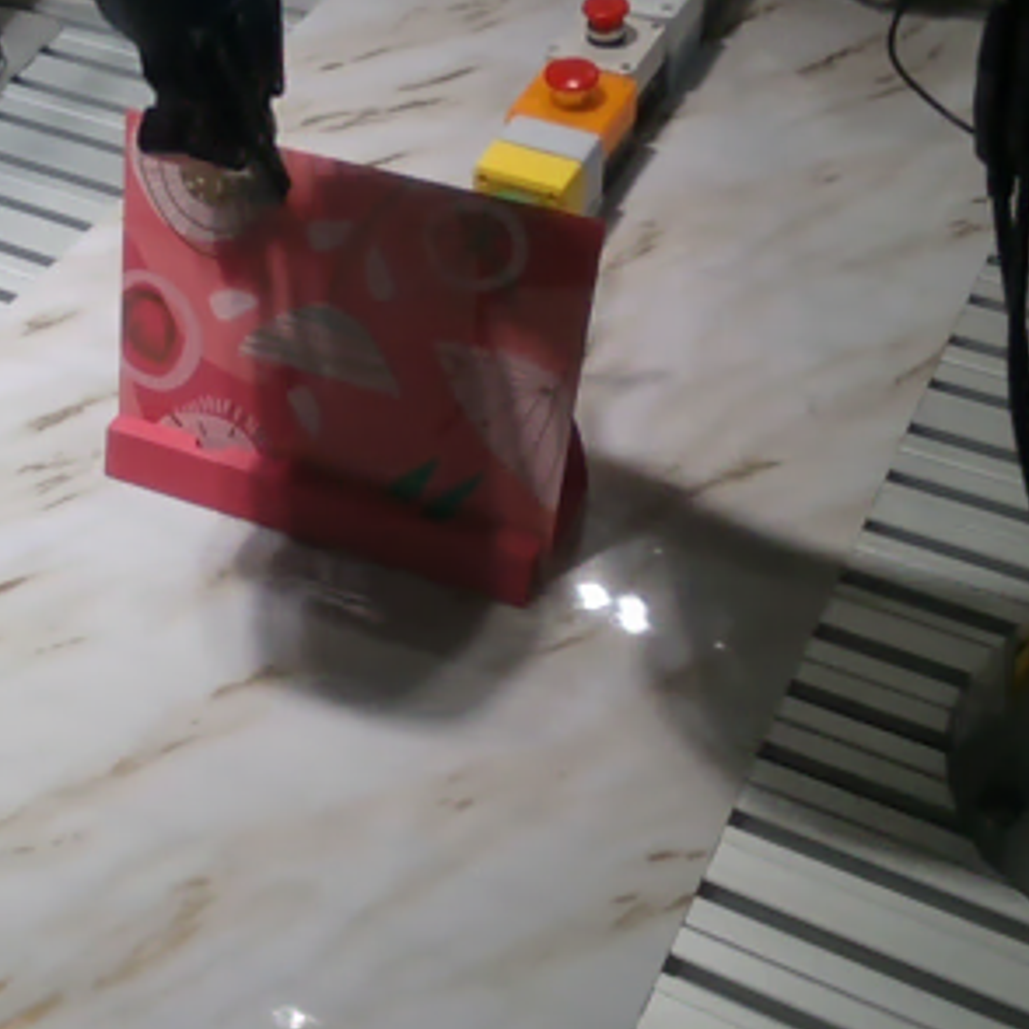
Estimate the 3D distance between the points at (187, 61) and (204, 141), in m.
0.038
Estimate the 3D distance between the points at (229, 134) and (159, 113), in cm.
6.0
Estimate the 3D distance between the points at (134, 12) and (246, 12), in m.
0.069
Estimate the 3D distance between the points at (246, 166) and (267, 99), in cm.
3.5
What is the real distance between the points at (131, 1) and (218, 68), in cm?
5.7
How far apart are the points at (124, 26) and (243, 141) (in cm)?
8.9
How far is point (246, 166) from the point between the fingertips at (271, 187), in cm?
3.6
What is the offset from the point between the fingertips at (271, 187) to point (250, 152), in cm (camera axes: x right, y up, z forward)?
-0.5, 0.9, -4.4
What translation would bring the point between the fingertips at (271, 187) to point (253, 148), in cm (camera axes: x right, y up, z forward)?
-0.3, 1.0, -4.4
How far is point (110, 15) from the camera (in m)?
0.736
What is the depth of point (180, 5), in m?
0.720
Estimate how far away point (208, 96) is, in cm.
76.9
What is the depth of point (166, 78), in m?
0.749
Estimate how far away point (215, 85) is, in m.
0.771
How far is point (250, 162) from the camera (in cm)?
81.6
